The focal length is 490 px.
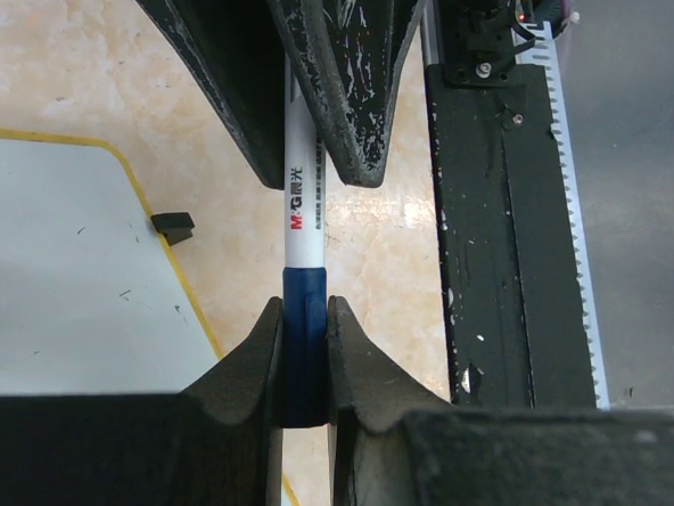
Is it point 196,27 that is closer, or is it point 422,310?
point 196,27

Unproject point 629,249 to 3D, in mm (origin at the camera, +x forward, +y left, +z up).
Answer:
(443, -255, 4)

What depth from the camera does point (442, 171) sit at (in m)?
0.426

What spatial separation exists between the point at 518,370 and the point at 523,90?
249mm

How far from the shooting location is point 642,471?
3.3 cm

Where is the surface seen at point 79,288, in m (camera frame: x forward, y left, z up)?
(0.255, 0.138, -0.019)

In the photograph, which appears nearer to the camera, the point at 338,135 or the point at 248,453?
the point at 248,453

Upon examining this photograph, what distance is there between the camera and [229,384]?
0.272 feet

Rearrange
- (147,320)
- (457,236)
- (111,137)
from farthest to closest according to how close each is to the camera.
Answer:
1. (457,236)
2. (111,137)
3. (147,320)

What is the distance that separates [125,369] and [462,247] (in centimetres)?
27.6

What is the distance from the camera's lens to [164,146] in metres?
0.379

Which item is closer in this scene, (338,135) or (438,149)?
(338,135)

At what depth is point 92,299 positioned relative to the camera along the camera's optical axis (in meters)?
0.259

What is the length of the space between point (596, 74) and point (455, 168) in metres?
0.183

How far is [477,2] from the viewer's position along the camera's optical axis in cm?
43.8

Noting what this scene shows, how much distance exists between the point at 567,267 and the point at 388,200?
0.163 metres

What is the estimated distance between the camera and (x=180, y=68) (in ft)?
1.298

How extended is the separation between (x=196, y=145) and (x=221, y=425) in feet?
1.217

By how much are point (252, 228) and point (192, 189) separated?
55 millimetres

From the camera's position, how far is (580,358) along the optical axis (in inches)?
16.15

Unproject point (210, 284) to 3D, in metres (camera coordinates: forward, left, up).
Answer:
(0.364, 0.095, -0.023)

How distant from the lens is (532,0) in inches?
19.20

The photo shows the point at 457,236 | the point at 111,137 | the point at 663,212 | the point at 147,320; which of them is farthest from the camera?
the point at 663,212
